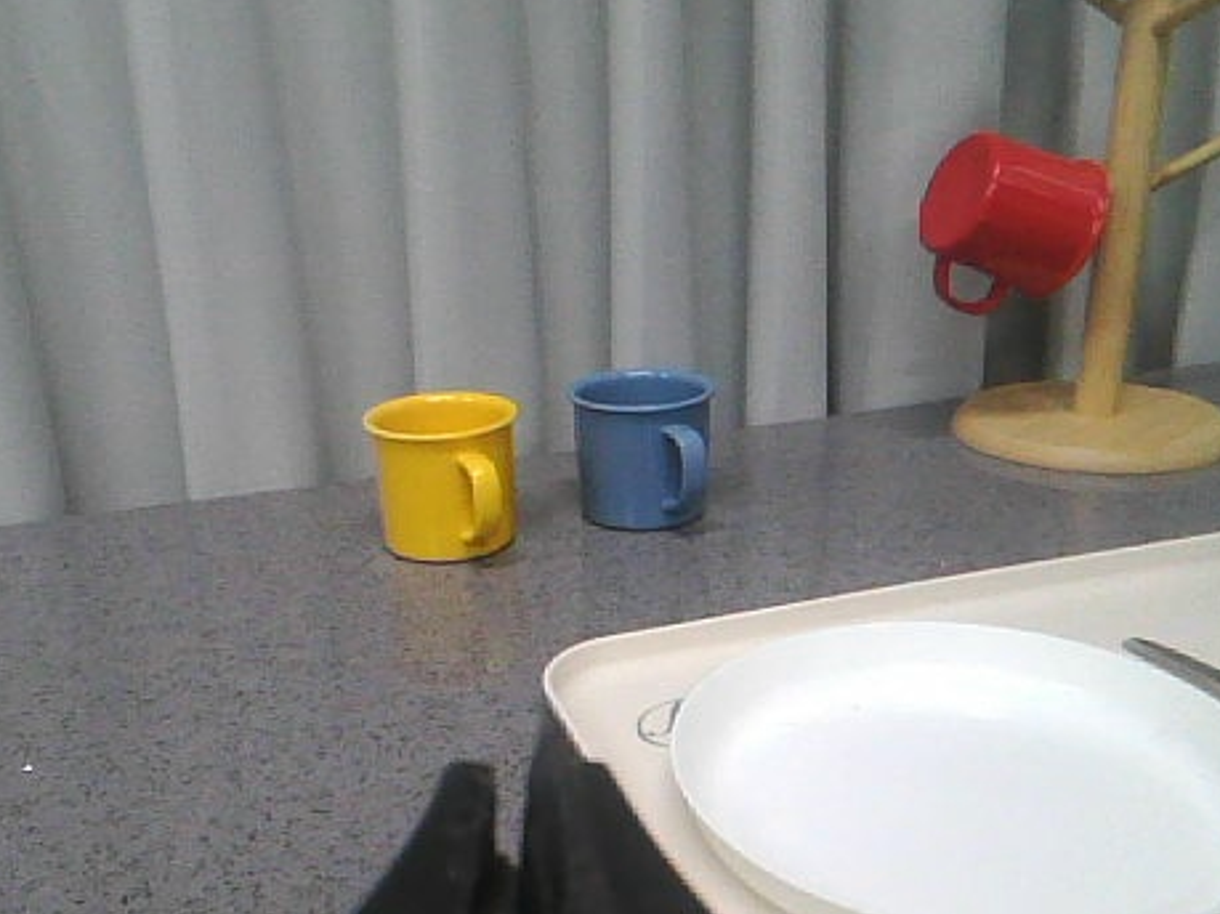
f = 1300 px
Query: Hey, how wide's the red mug? Reply in plain English.
Result: About 0.094 m across.
Query: Straight-line distance, the red mug located at (1014,211) to the wooden mug tree located at (1101,423)? Reply in plain English.
Result: Around 0.152 m, point to point.
